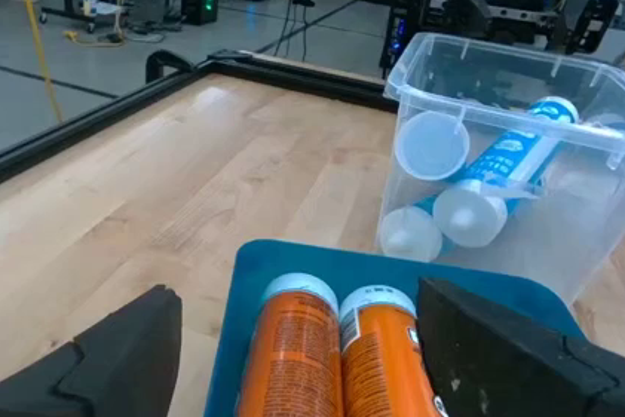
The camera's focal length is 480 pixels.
1. Approach-axis distance from fingertips to the Lysol wipes canister at pixel x=472, y=211, please.
[a] 116 millimeters
[b] 214 millimeters
[c] 395 millimeters
[d] 729 millimeters
[b] 214 millimeters
2. how much do we shift the wrist sideways to center the fingers on the Lysol wipes canister at pixel x=472, y=211
[a] right: 142 millimeters
[b] left: 142 millimeters
[a] right: 142 millimeters
